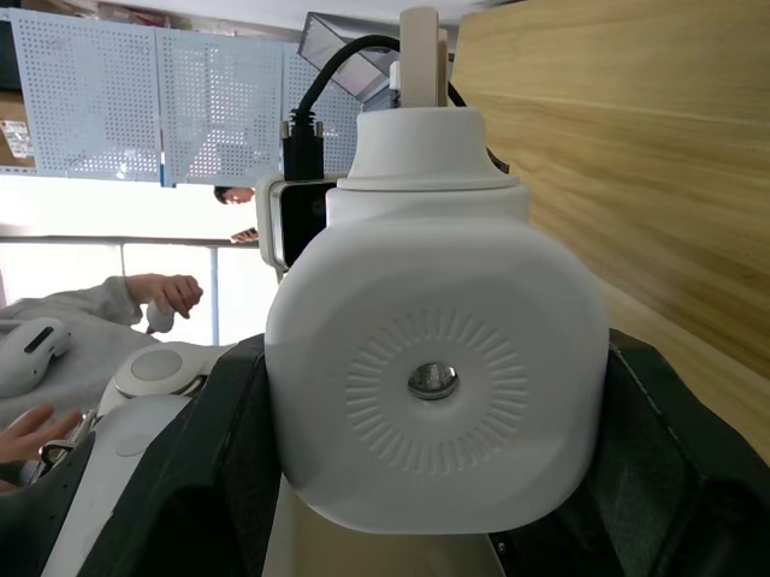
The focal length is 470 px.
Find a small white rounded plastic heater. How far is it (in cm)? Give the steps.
Location: (437, 333)
Opposite edges: (436, 108), (436, 533)
Size in pixels = 533 - 108 = 425 px
Real size ≈ 7.3 cm
Depth = focal length · real size / size in pixels = 470 · 7.3 / 425 = 8.1 cm
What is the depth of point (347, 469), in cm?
8.1
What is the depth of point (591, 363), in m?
0.07
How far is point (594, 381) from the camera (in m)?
0.08
